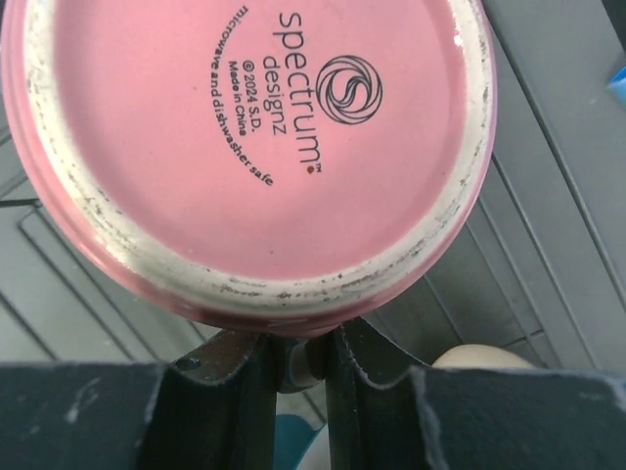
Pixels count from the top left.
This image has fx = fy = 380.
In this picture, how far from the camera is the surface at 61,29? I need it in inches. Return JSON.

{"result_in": 2.4}

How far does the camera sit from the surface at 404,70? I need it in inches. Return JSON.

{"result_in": 2.9}

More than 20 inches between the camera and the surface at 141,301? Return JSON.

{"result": false}

